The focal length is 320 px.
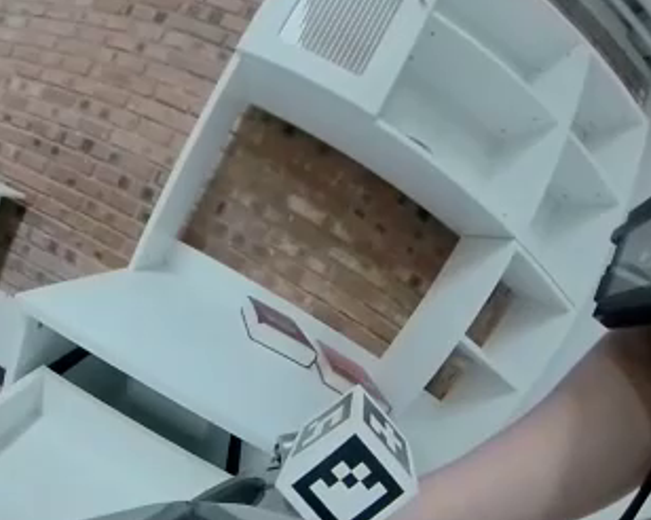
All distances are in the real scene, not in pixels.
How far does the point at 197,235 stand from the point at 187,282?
0.189m

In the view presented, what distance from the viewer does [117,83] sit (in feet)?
2.749

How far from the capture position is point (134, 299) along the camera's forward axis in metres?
0.454

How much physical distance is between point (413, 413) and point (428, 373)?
19.1 centimetres

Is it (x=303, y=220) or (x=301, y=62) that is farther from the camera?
(x=303, y=220)

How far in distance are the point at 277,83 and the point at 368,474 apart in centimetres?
74.6

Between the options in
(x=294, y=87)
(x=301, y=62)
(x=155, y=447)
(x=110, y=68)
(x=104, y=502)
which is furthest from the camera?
(x=110, y=68)

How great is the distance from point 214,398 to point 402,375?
1.973 feet

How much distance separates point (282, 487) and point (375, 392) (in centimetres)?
62.4

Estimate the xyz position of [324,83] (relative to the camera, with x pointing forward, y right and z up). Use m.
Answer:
(0.645, 0.015, 0.345)

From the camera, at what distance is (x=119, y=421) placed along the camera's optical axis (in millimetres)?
331

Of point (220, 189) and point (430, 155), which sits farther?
point (220, 189)

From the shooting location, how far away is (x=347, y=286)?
101.4cm

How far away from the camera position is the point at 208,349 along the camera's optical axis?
1.484 ft

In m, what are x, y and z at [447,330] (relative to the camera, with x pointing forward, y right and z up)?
(0.792, 0.294, -0.156)

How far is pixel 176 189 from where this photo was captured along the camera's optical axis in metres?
0.637

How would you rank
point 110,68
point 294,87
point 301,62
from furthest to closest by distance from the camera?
point 110,68 → point 294,87 → point 301,62

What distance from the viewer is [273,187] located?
3.114 ft

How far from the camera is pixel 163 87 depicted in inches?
34.34

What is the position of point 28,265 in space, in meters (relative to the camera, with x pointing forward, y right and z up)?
(0.787, -0.976, 0.044)

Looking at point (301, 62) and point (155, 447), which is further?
point (301, 62)

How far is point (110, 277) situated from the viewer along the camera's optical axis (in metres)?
0.478

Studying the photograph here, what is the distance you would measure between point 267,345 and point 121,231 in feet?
1.989
